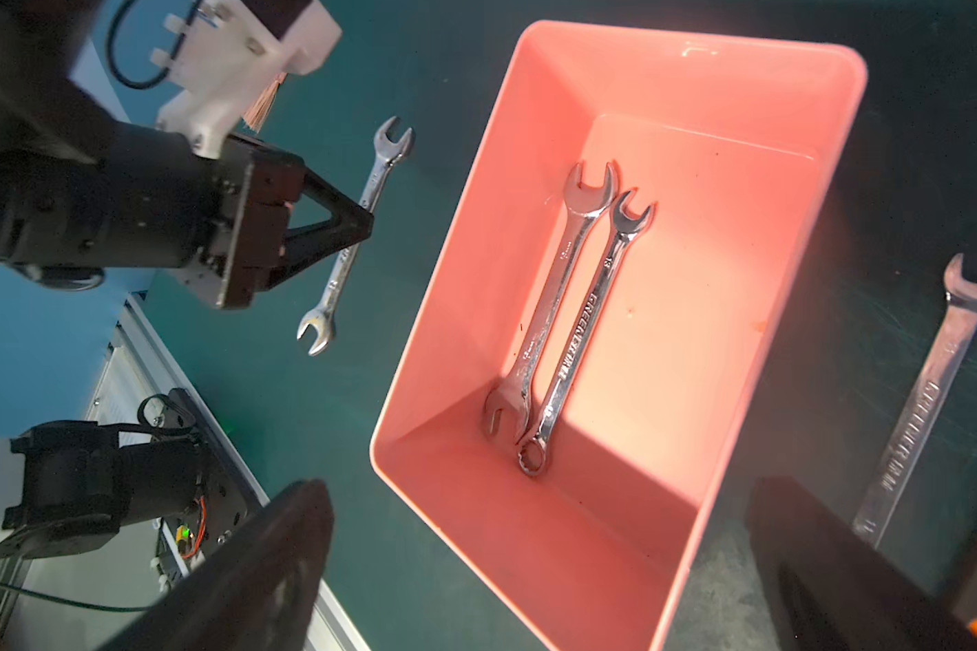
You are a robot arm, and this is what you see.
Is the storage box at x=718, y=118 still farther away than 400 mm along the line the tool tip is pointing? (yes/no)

no

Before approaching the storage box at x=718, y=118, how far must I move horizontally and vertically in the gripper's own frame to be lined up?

right by 101 mm, then up by 40 mm

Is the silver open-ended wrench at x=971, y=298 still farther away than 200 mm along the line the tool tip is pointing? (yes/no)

no

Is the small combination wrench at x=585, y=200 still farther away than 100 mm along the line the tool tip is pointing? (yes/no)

yes

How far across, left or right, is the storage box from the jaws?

right by 101 mm

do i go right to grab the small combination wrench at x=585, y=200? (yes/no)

yes

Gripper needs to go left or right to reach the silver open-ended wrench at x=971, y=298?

right

